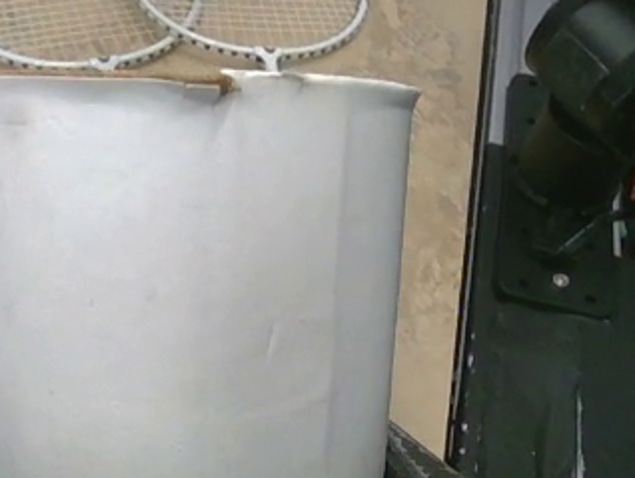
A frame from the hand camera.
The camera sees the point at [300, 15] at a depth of 61.5 cm.
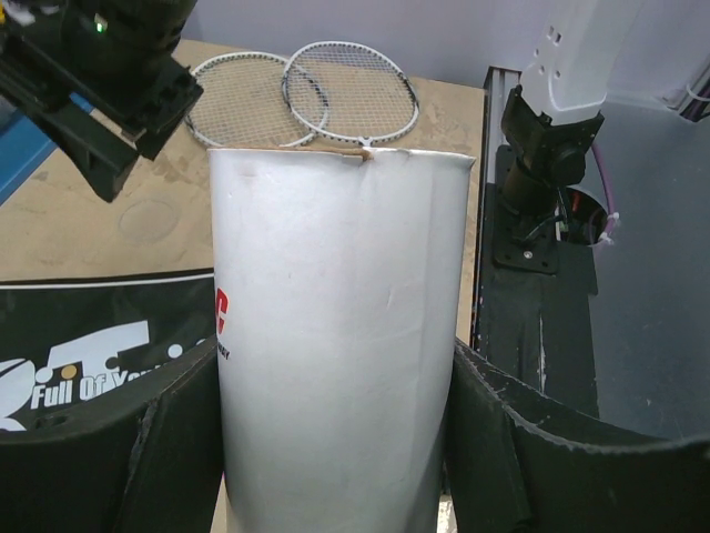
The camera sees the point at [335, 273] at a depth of 8.1 cm.
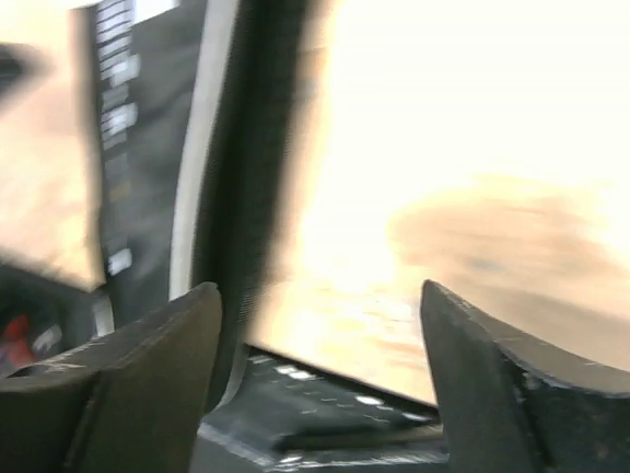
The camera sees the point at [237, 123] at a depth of 21.3 cm.
